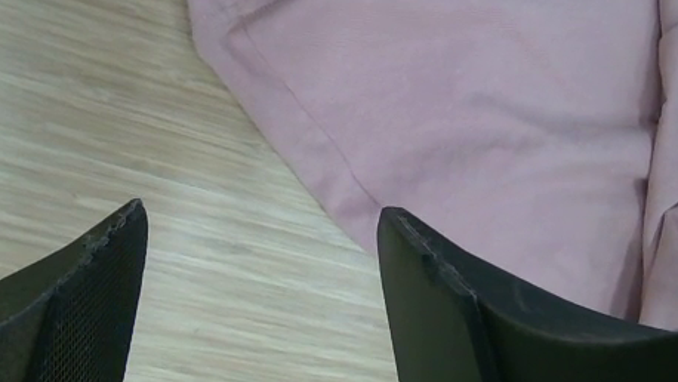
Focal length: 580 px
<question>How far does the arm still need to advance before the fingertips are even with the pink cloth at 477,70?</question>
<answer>About 5.6 inches.</answer>
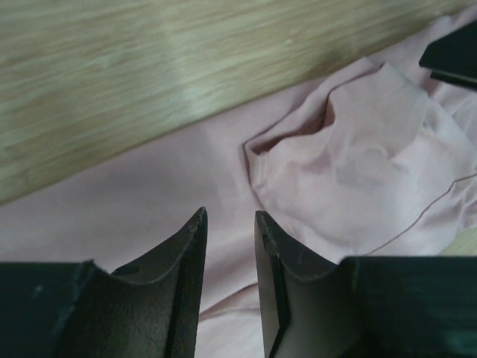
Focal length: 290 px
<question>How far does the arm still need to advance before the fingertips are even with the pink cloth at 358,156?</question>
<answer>About 2.8 inches.</answer>
